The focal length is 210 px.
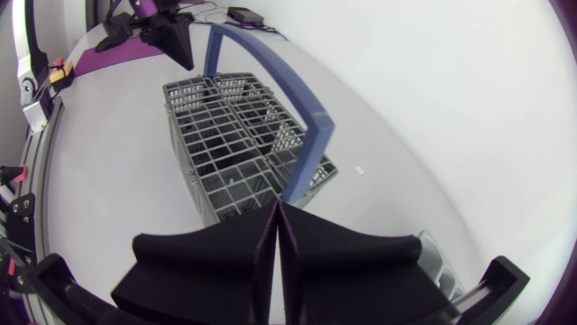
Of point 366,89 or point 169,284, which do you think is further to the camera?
point 366,89

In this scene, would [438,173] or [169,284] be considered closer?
[169,284]

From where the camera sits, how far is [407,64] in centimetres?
49.0

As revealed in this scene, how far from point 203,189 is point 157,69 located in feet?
1.543

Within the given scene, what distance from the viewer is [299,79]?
14.6 centimetres

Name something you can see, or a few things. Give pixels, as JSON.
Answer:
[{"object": "basket", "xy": [230, 153]}]

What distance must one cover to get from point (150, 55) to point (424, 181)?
2.971 feet

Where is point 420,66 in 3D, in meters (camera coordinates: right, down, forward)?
(0.409, -0.250, 0.458)

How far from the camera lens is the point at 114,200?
0.229m

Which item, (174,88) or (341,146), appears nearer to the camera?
(174,88)

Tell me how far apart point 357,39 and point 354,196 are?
545 mm

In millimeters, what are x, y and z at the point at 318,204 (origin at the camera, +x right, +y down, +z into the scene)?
(65, 89, 338)

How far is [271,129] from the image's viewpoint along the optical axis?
0.258 metres

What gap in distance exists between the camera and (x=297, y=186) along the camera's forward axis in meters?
0.166

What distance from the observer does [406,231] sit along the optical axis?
13.61 inches

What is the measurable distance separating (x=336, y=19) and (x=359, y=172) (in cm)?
58.6

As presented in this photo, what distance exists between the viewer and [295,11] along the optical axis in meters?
0.779

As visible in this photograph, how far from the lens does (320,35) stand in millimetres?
723
